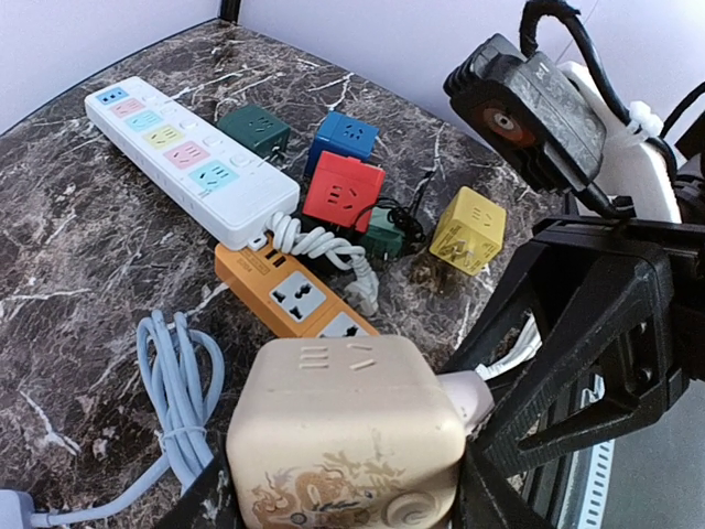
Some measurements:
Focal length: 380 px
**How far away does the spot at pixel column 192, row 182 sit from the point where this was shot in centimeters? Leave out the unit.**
29.3

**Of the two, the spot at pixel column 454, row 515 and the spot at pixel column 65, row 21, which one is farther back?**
spot at pixel column 65, row 21

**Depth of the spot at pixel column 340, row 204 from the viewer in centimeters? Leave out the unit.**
32.8

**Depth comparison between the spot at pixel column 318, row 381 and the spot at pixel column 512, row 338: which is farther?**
spot at pixel column 512, row 338

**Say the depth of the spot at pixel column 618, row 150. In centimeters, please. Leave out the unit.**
10.1

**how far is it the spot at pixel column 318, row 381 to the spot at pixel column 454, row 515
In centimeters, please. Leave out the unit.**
5.1

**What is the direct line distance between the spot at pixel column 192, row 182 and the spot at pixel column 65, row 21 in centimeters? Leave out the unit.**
36.0

